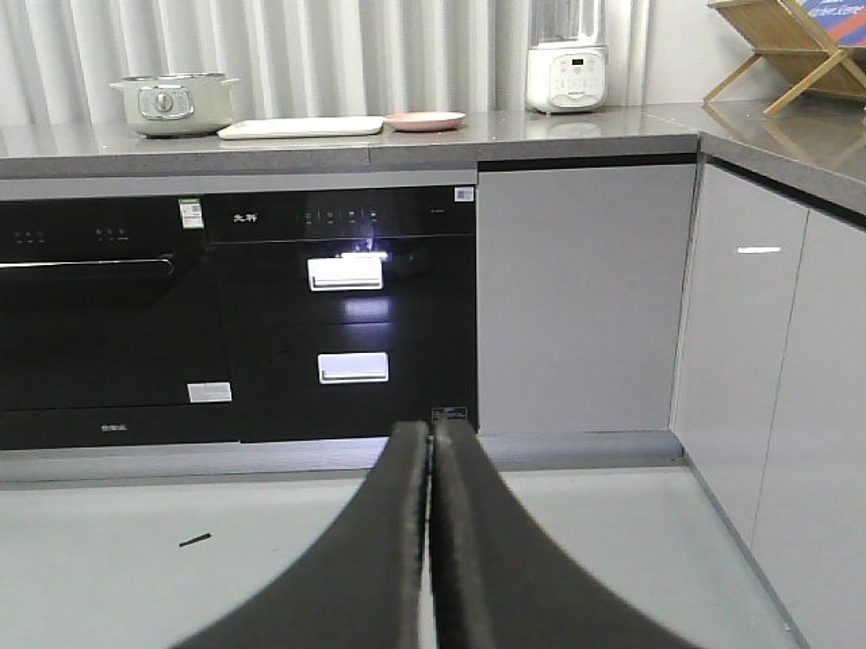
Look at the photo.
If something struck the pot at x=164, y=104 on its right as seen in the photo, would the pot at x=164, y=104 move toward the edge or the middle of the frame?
The edge.
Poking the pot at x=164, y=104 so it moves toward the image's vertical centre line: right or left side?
Left.
